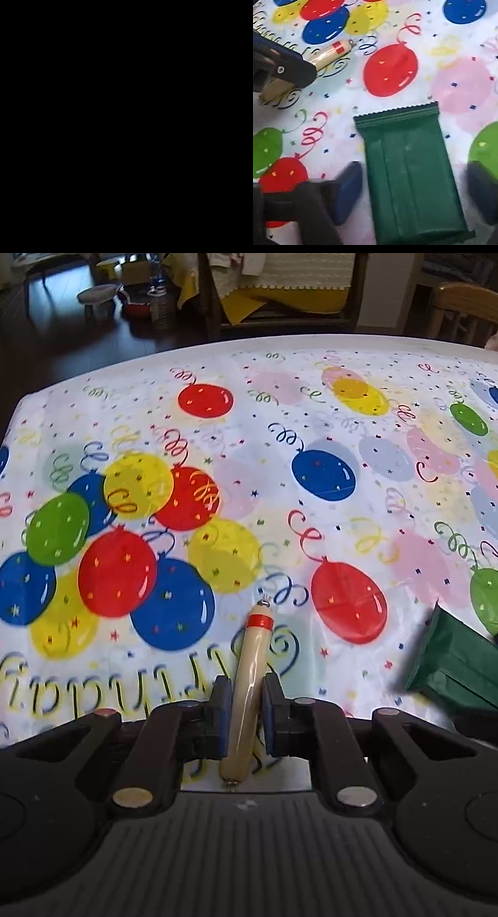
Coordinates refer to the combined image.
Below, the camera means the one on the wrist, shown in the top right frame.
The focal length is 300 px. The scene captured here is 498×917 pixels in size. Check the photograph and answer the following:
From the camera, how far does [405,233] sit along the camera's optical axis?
0.441 ft

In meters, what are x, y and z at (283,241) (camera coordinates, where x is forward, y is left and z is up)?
(0.166, 0.057, -0.072)

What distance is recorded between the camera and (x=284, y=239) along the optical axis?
0.547 feet

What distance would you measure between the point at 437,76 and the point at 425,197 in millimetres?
94

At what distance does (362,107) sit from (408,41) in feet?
0.218

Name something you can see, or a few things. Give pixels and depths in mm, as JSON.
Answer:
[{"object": "green snack packet", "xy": [413, 178], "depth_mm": 147}]

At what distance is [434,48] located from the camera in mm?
216

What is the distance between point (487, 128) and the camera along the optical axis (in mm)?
174

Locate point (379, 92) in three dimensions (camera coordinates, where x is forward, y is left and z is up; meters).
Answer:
(0.207, -0.003, 0.021)

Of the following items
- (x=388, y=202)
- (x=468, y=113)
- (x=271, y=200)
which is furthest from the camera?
(x=468, y=113)

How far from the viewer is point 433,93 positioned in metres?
0.196

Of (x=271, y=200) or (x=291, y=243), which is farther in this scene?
(x=291, y=243)

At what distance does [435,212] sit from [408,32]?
149 millimetres

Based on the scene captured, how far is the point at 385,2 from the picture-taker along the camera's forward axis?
25.7 cm

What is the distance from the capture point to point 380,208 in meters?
0.143

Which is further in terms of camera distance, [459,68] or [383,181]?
[459,68]

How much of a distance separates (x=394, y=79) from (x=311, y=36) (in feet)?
0.317

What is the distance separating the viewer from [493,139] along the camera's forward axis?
0.557 feet
